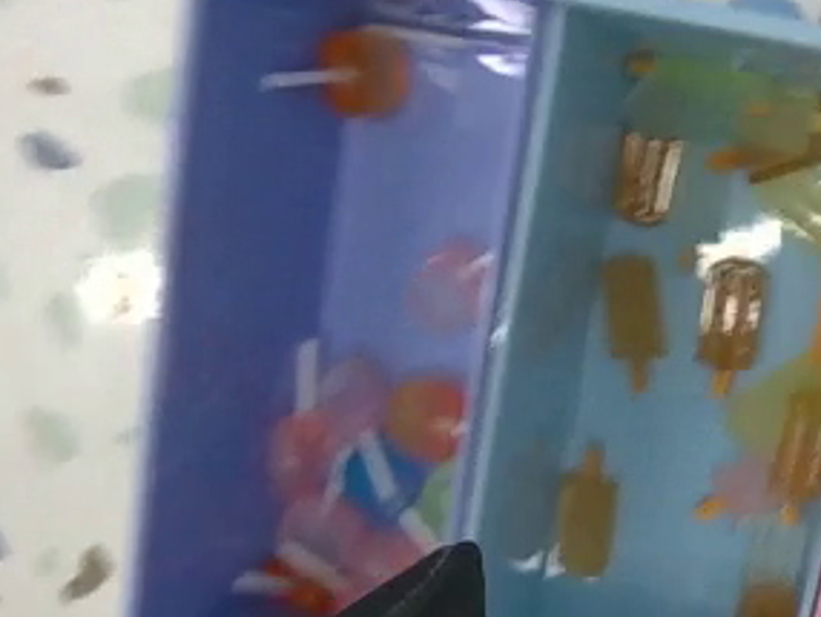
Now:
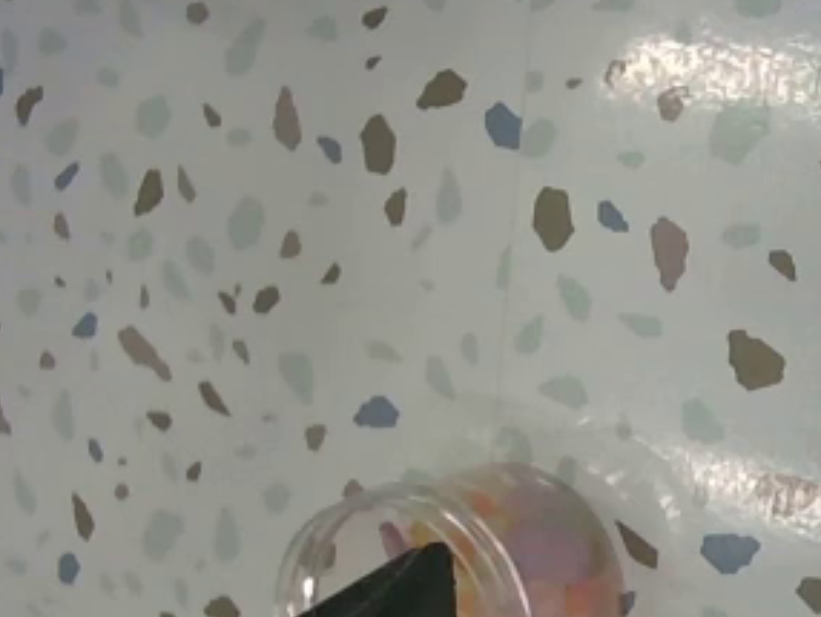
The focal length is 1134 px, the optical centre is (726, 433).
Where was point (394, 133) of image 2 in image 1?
out of view
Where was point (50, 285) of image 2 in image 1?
out of view
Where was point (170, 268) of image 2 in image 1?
out of view
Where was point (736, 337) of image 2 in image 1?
out of view
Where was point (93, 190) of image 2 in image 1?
out of view
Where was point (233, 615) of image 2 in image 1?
out of view
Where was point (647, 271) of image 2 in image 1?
out of view
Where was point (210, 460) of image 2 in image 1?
out of view
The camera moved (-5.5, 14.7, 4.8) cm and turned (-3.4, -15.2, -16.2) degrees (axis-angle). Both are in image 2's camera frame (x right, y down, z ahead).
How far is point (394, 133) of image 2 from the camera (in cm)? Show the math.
Match in image 1: out of view, so can't triangulate
Depth: about 36.2 cm
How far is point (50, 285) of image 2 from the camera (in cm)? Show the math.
Match in image 1: out of view, so can't triangulate
Depth: about 44.4 cm
